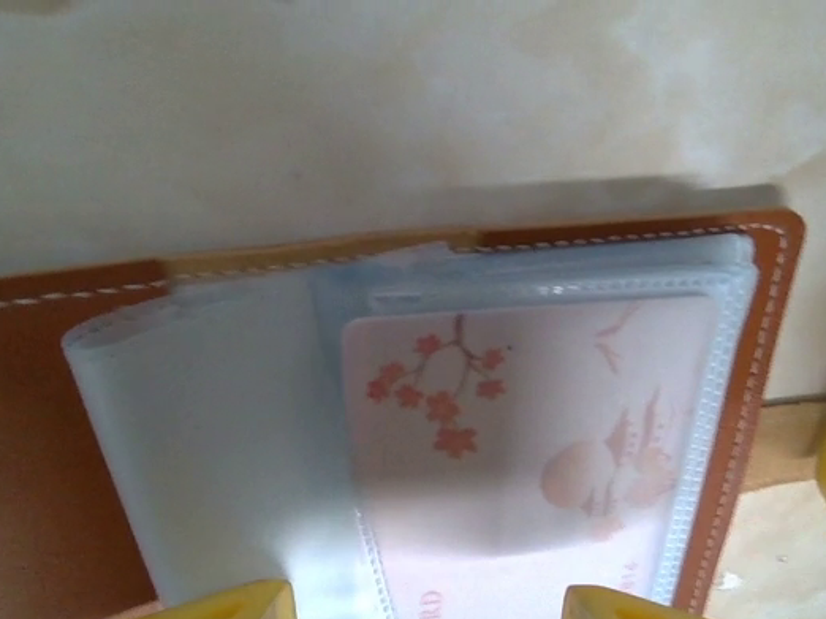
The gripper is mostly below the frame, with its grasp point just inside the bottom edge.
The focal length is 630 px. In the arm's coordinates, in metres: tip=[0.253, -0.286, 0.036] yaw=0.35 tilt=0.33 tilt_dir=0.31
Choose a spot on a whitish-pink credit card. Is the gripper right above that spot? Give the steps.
Whitish-pink credit card: at (545, 461)
Where the gripper would land: (411, 574)
Offset right in the image ≈ 0.022 m
Offset up in the image ≈ 0.019 m
Image right, in the arm's axes = (cos(yaw), sin(yaw)) = (cos(0.35), sin(0.35)) = (0.939, 0.343)
Image up, in the arm's axes = (-sin(yaw), cos(yaw)) = (-0.343, 0.939)
Move = offset right × image right + offset up × image up = 0.022 × (0.939, 0.343) + 0.019 × (-0.343, 0.939) = (0.014, 0.025) m
New position = tip + move = (0.253, -0.286) + (0.014, 0.025) = (0.267, -0.261) m
Distance to move = √(0.014² + 0.025²) = 0.029 m
Lined up (within 0.02 m)? 0.029 ≥ 0.02, so no
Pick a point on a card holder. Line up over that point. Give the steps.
Card holder: at (24, 461)
Where the gripper would land: (411, 574)
Offset right in the image ≈ -0.052 m
Offset up in the image ≈ 0.024 m
Image right, in the arm's axes = (cos(yaw), sin(yaw)) = (cos(0.35), sin(0.35)) = (0.939, 0.343)
Image up, in the arm's axes = (-sin(yaw), cos(yaw)) = (-0.343, 0.939)
Move = offset right × image right + offset up × image up = -0.052 × (0.939, 0.343) + 0.024 × (-0.343, 0.939) = (-0.057, 0.005) m
New position = tip + move = (0.253, -0.286) + (-0.057, 0.005) = (0.196, -0.281) m
Distance to move = √((-0.057)² + 0.005²) = 0.057 m
Lined up before the move (within 0.02 m)? 0.057 ≥ 0.02, so no
